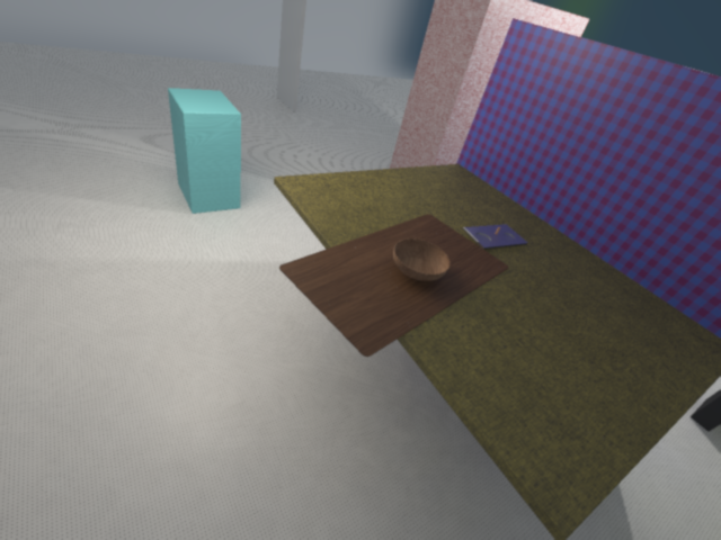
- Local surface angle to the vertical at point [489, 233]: 87°
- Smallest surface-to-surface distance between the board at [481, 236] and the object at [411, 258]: 20.2 cm
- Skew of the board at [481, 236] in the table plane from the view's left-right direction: 24°
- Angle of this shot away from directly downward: 52°
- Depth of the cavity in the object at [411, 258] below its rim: 4.3 cm
